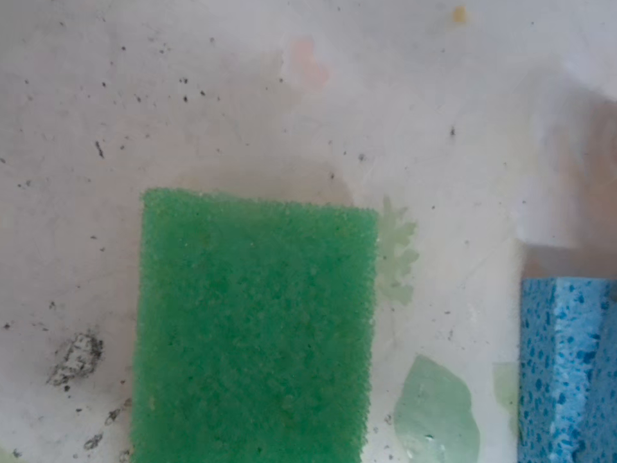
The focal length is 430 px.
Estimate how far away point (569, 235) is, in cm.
16.2
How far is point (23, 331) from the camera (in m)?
0.131
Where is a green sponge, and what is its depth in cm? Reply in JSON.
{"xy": [245, 417], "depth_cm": 11.2}
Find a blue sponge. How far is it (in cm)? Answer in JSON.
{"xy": [572, 402], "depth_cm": 14.4}
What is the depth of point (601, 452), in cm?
13.7
